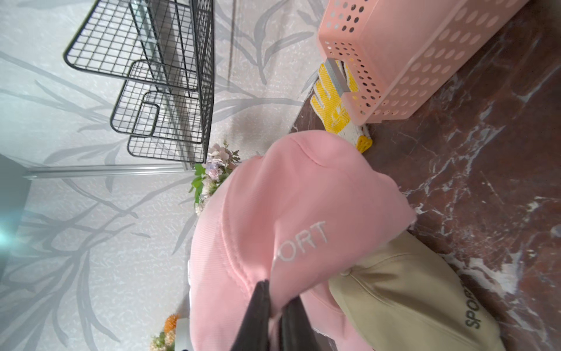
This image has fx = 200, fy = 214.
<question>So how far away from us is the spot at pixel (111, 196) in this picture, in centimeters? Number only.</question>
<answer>78.6</answer>
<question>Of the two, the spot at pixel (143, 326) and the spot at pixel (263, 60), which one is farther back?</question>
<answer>spot at pixel (143, 326)</answer>
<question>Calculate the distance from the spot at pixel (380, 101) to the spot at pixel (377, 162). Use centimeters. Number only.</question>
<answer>13.6</answer>
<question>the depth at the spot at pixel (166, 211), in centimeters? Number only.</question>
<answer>81.5</answer>
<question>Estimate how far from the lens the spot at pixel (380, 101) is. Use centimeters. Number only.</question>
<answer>23.5</answer>
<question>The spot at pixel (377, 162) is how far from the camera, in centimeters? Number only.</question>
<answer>34.5</answer>
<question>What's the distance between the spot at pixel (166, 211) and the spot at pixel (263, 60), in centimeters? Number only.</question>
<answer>66.4</answer>
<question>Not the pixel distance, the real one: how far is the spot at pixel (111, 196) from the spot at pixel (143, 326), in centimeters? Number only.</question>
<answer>46.4</answer>
